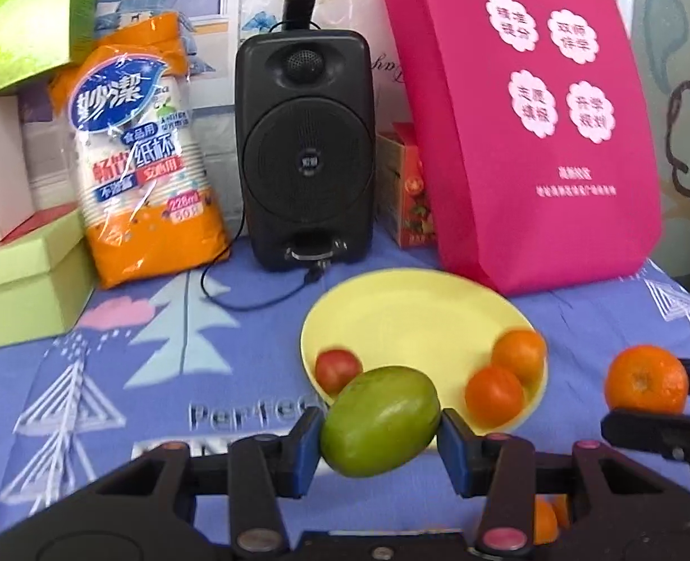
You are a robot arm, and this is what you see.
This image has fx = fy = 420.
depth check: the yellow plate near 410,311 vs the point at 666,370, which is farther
yellow plate near 410,311
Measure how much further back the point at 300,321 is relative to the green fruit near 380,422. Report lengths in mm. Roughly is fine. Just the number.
224
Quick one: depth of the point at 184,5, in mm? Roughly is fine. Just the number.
370
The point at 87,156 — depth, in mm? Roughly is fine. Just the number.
347
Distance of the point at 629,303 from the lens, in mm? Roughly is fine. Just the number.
375
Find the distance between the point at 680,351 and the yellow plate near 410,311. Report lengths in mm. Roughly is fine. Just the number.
275
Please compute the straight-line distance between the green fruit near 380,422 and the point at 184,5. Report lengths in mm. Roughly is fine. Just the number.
471
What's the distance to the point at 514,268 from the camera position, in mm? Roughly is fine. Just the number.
359
